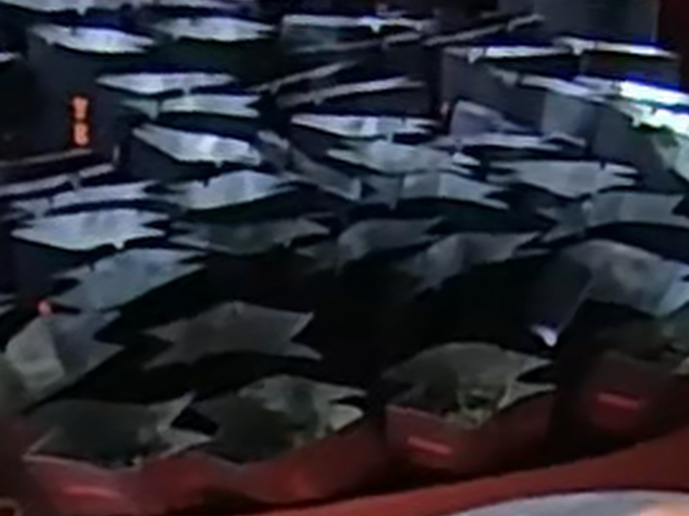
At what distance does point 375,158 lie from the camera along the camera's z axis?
1.697ft

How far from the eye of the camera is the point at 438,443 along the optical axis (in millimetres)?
457

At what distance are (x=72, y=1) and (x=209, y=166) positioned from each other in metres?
0.111

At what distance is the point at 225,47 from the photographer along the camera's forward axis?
1.885 ft

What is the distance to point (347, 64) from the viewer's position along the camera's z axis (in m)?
0.564

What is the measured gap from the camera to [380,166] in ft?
1.678

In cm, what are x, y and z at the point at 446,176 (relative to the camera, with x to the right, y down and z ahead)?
(3.5, -2.8, 50.4)

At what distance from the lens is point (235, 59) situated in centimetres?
57.0

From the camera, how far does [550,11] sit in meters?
0.577

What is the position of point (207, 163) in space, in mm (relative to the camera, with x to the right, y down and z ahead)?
(-46, -33, 524)

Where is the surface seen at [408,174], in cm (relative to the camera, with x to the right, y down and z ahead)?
(2.2, -2.9, 50.7)

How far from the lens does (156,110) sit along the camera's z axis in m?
0.544

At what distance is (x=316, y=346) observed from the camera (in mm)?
452
